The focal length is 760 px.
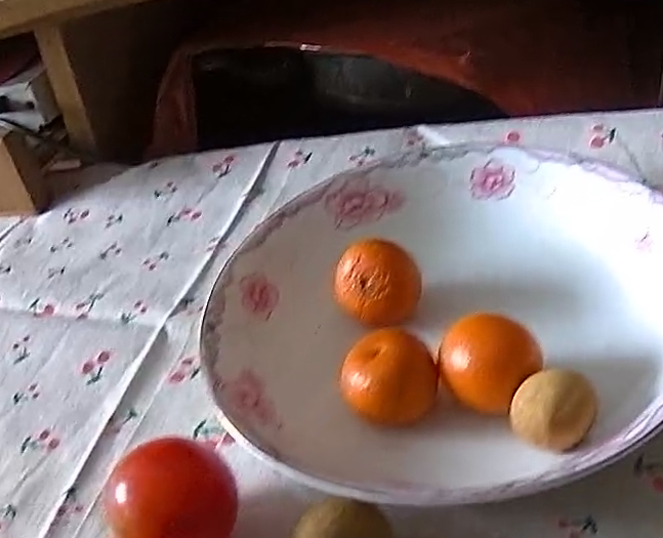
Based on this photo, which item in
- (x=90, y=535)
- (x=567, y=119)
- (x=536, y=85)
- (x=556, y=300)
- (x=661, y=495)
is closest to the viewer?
(x=661, y=495)

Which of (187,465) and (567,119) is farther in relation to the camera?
(567,119)

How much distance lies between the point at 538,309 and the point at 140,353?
0.167 metres

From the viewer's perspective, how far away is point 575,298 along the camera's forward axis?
0.937 ft

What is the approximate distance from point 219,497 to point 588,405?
0.379 feet

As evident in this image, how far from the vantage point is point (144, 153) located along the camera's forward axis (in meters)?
0.493

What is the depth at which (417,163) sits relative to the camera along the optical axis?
335mm

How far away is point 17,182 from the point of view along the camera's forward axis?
44.2 centimetres

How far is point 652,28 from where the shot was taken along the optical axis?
493 mm

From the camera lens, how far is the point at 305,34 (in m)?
0.458

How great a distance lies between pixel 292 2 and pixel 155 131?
0.123 m

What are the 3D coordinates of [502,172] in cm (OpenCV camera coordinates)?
(7.3, -4.4, 32.6)

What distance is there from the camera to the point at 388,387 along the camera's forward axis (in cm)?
24.2

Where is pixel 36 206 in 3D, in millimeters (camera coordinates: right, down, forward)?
(-182, -46, 451)

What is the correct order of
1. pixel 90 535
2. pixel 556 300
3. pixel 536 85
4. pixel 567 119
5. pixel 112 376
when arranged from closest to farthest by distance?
pixel 90 535
pixel 556 300
pixel 112 376
pixel 567 119
pixel 536 85

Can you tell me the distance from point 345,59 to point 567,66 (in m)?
0.134

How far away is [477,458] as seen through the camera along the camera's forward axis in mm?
231

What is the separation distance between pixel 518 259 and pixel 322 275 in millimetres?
81

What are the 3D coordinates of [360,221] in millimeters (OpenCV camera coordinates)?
(12, -21, 331)

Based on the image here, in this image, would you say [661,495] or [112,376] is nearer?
[661,495]

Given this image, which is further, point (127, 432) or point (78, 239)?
point (78, 239)

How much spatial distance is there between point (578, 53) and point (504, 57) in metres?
0.059

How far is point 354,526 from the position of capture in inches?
8.21
